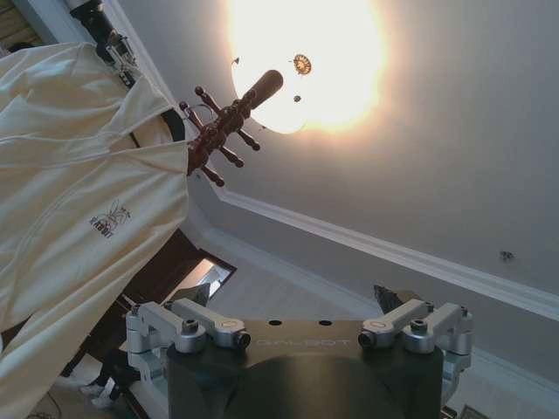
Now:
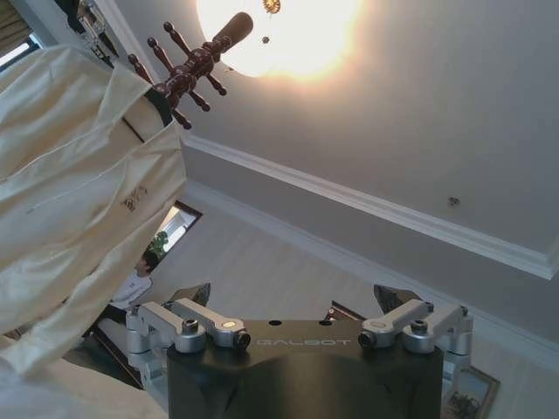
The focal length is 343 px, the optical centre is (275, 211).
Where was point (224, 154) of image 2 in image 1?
[258, 208]
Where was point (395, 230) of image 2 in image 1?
[441, 286]
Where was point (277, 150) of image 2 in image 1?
[311, 204]
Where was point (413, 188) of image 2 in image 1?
[459, 241]
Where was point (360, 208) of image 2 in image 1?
[400, 263]
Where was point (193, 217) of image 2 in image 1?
[228, 272]
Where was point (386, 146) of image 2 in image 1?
[425, 197]
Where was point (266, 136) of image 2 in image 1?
[300, 190]
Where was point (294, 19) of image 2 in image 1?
[325, 78]
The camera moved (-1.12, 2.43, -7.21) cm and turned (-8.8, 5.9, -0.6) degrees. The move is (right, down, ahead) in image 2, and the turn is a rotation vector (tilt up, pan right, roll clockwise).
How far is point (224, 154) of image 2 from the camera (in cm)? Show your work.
Match in image 1: (258, 208)
Lens distortion: small
Without the rotation = (258, 208) rotated by (8.8, -5.9, 0.6) degrees = (222, 154)
Disparity in x = 222 - 224 = -2 px, too small to triangulate
Depth ≈ 391.3 cm
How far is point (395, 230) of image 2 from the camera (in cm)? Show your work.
Match in image 1: (441, 286)
Lens distortion: small
Without the rotation = (441, 286) rotated by (8.8, -5.9, 0.6) degrees = (396, 232)
Disparity in y = 232 - 230 = 2 px, too small to triangulate
Depth ≈ 296.7 cm
